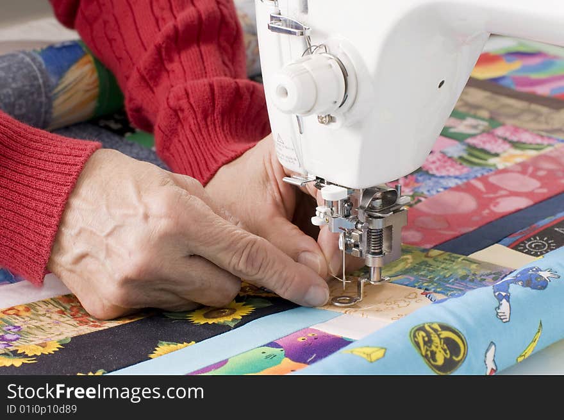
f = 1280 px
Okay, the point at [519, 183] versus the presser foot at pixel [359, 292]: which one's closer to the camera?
presser foot at pixel [359, 292]
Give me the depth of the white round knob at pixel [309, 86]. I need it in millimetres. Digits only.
498
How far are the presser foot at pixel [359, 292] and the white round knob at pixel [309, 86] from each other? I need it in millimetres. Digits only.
108
